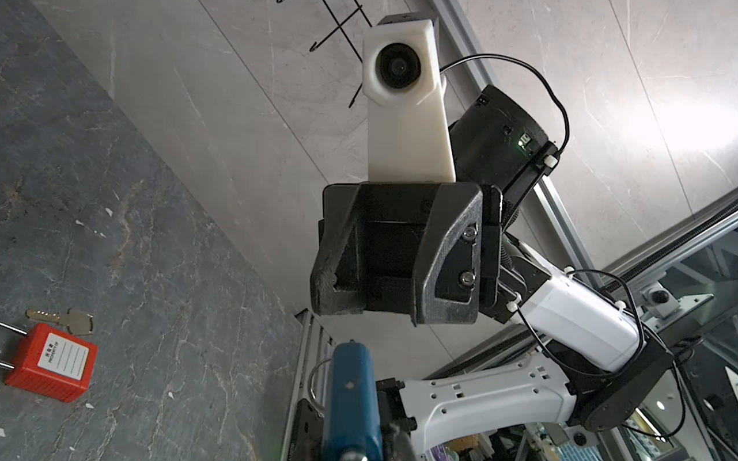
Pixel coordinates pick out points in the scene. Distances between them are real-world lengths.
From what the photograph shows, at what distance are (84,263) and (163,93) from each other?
354 mm

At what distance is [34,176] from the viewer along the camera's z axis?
14.28 inches

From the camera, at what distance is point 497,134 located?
26.3 cm

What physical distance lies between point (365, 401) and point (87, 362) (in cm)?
29.8

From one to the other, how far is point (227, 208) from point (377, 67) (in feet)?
1.805

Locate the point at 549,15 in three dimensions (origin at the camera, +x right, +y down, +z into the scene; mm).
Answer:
(273, -305, 606)

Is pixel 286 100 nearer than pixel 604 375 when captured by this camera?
No

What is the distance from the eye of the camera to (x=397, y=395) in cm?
43.7

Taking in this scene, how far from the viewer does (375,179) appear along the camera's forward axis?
0.212 metres

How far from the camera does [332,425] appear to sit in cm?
8.0

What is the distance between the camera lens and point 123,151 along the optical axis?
51.1 cm

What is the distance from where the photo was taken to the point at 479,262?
21.0cm

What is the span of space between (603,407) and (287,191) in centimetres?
53.1

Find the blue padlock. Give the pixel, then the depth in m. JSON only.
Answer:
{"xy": [351, 392], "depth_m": 0.089}

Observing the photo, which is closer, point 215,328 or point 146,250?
point 146,250

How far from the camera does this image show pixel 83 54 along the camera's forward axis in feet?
1.934

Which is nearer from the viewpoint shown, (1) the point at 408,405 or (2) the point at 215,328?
(1) the point at 408,405

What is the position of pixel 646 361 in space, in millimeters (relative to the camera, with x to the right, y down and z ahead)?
(289, 128, 410)
